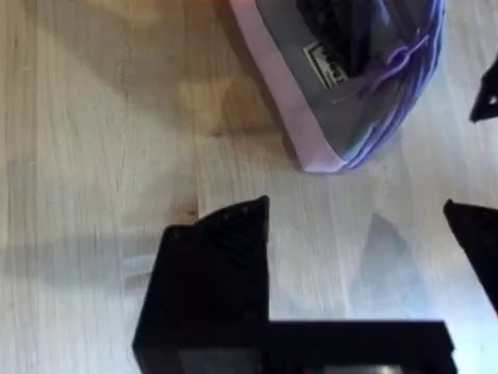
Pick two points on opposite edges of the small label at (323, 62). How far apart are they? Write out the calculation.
True size ≈ 3.0 cm
Opposite edges: (312, 44), (337, 84)
Apparent size = √((337 - 312)² + (84 - 44)²) = 47 px
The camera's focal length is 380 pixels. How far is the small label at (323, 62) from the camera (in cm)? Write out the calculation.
Depth = focal length × true size / apparent size = 380 × 3.0 / 47 = 24.3 cm
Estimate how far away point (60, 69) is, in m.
0.24
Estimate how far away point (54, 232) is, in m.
0.22
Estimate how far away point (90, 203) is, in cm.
22.8
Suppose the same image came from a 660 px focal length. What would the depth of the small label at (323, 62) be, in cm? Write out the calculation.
Depth = focal length × true size / apparent size = 660 × 3.0 / 47 = 42.1 cm
